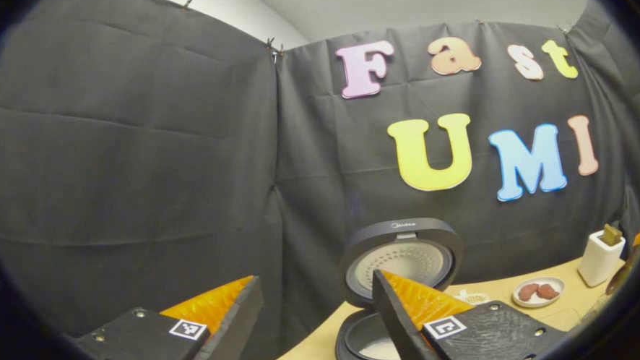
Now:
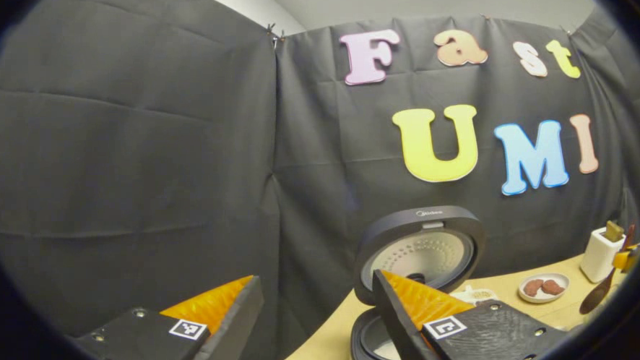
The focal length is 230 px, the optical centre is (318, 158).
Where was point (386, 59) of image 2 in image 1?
[381, 71]
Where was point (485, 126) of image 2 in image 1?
[480, 133]
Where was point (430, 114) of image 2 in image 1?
[424, 124]
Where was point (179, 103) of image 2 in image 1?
[184, 121]
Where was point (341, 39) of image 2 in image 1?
[337, 52]
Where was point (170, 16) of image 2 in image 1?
[171, 37]
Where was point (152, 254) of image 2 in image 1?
[162, 260]
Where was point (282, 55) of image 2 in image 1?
[281, 70]
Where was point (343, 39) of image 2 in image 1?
[339, 52]
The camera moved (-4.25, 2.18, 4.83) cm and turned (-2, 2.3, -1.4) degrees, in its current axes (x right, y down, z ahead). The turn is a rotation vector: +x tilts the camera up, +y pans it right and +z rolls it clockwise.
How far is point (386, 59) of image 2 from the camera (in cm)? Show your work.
Same point in image 1: (381, 71)
Lens distortion: too large to triangulate
Depth ≈ 93.8 cm
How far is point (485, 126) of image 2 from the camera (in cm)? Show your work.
Same point in image 1: (480, 133)
Lens distortion: too large to triangulate
Depth ≈ 73.5 cm
